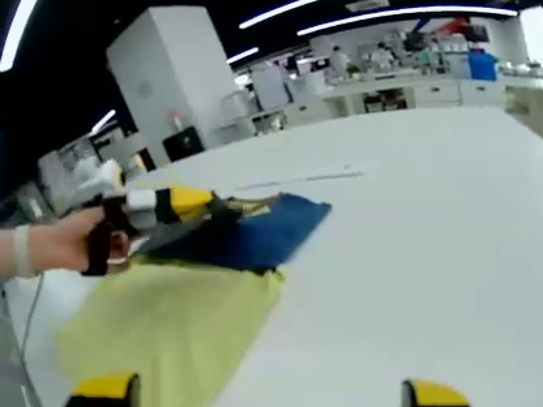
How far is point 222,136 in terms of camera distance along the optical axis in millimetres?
3077

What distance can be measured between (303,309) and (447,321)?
13.0 centimetres

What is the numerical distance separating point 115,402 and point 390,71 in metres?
6.08

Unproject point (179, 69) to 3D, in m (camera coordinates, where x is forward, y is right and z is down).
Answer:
(2.646, -0.975, -1.509)

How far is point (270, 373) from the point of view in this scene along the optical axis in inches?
7.24

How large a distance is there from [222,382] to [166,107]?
3.18m

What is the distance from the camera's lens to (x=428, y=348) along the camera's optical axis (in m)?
0.15

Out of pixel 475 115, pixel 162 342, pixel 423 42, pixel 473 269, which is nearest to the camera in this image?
pixel 473 269

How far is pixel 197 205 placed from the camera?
1.031 ft

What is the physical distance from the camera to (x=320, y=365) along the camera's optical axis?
0.18m

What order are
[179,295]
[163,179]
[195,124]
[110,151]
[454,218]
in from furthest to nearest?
[110,151], [195,124], [163,179], [179,295], [454,218]

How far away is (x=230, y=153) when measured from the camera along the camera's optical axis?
1108 millimetres

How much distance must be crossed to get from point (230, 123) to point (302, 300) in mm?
2770

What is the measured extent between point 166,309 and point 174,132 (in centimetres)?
300.6

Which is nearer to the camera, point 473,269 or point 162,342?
point 473,269

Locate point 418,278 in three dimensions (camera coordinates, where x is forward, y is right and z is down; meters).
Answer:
(0.221, 0.137, 0.064)

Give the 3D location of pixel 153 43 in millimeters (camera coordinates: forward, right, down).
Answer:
(2513, -1279, -1869)

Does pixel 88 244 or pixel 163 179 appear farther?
pixel 163 179

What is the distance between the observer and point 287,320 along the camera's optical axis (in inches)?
9.13

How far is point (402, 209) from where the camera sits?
333mm

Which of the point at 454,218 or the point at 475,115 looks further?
the point at 475,115

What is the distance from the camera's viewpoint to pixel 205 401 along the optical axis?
0.17 metres

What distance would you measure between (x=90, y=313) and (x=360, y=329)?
0.41 metres
